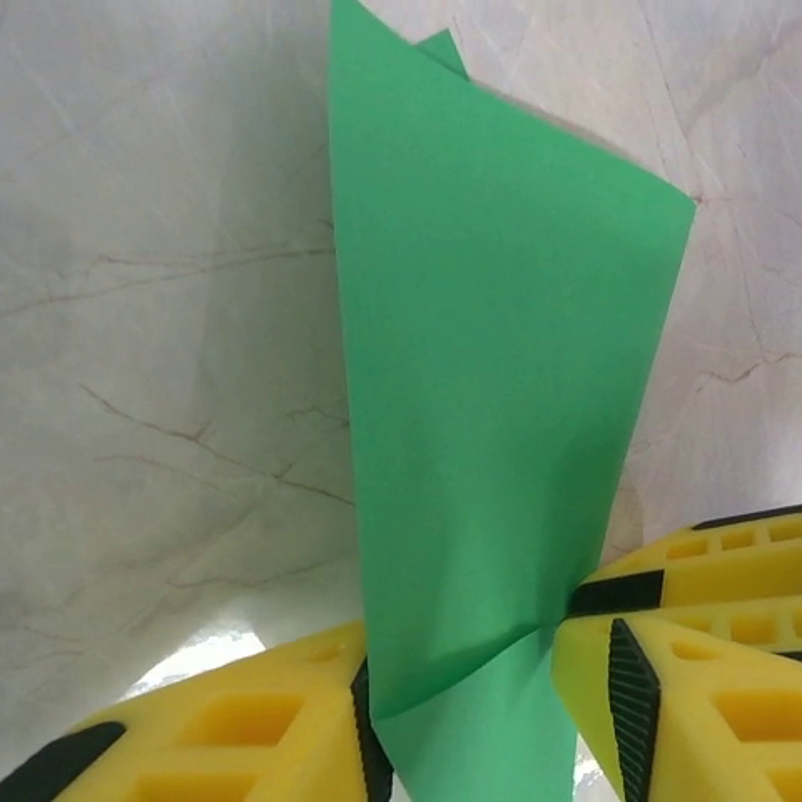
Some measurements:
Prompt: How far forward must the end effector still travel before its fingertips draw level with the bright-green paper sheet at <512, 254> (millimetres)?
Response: The bright-green paper sheet at <512, 254> is 57 millimetres ahead.

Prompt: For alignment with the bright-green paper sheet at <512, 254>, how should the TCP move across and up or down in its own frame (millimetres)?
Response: To center the bright-green paper sheet at <512, 254> on the tool axis, the gripper moves 2 millimetres to the right and 43 millimetres up.

